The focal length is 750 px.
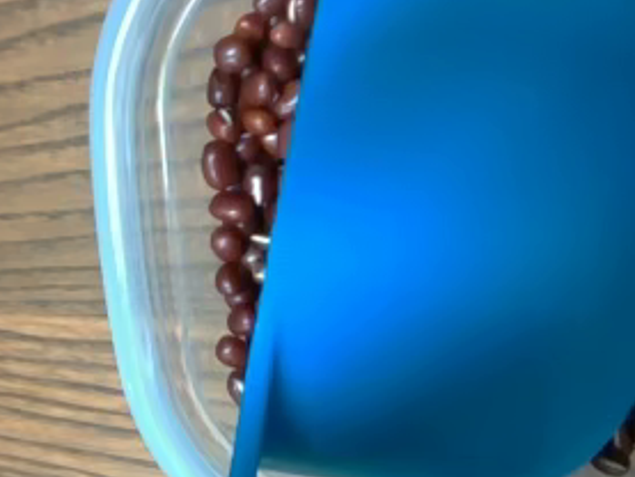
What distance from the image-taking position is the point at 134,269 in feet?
0.388

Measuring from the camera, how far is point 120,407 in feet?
0.689

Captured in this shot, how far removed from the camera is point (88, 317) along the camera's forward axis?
0.677 ft

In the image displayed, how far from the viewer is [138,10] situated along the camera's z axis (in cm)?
10.7

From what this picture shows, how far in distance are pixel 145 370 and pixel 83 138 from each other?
0.095 metres

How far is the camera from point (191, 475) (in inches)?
4.87

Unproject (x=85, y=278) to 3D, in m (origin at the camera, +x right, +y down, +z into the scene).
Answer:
(-0.065, 0.011, 0.204)

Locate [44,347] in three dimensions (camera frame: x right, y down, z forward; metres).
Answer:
(-0.081, 0.032, 0.212)

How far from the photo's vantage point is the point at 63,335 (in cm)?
21.0

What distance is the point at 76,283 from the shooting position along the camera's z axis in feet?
0.672

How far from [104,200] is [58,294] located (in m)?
0.103

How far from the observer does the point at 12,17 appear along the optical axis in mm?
192

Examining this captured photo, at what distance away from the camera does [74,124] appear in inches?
7.65

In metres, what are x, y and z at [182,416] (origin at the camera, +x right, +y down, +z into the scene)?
(-0.023, 0.031, 0.125)
